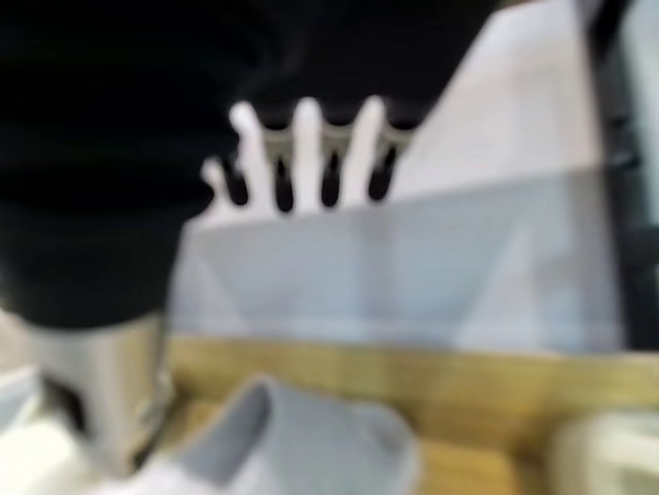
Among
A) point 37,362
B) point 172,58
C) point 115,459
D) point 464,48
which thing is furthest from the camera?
point 115,459

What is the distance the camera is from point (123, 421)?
0.468 feet

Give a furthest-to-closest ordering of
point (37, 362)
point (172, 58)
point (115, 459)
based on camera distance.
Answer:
1. point (115, 459)
2. point (37, 362)
3. point (172, 58)

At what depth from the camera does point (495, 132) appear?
27.5 cm

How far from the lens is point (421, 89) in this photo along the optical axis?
0.284 feet

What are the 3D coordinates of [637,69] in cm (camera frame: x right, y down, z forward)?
(22.0, -13.1, 21.5)

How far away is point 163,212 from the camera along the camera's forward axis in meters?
0.084

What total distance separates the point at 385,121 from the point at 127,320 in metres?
0.109

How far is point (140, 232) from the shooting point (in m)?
0.085

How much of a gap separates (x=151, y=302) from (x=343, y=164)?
4.28 inches

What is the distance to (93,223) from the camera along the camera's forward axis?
0.248 feet

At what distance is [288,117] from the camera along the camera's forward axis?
0.103 meters

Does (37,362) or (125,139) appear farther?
(37,362)

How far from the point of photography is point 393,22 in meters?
0.067

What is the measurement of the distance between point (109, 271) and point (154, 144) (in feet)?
0.160

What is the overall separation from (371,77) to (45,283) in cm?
10.2

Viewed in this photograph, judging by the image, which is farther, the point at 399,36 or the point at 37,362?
the point at 37,362

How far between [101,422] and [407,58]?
173 millimetres

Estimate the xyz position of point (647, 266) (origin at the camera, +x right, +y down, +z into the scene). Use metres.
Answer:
(0.214, 0.002, 0.207)

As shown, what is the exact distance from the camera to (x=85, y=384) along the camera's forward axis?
0.123 m

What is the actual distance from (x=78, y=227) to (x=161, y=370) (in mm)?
89

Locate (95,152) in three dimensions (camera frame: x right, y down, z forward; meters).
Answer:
(-0.041, -0.021, 0.061)
